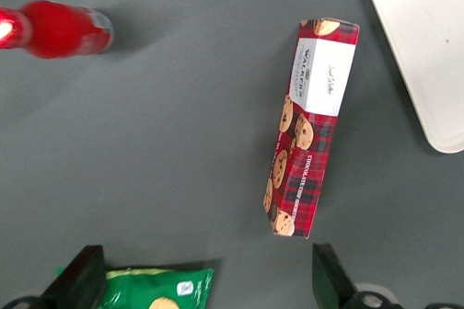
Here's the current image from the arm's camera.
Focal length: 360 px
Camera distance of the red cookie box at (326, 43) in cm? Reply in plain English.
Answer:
Approximately 34.6 centimetres.
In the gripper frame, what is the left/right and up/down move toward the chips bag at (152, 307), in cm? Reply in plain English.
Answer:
To line the gripper up with the chips bag at (152, 307) in its own frame, it should move 8.7 centimetres to the left and 21.5 centimetres down.
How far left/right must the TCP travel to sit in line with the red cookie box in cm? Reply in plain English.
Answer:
Approximately 10.5 centimetres to the right.
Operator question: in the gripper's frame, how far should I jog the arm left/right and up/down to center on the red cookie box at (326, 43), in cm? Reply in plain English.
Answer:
It's 10.5 centimetres to the right and 10.5 centimetres up in the gripper's frame.
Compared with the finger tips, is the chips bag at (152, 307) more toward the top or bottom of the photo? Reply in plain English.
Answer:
The chips bag at (152, 307) is closer to the bottom edge than the finger tips.
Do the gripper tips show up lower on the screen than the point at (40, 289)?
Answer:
No.
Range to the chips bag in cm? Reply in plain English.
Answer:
The depth is 44.7 centimetres.
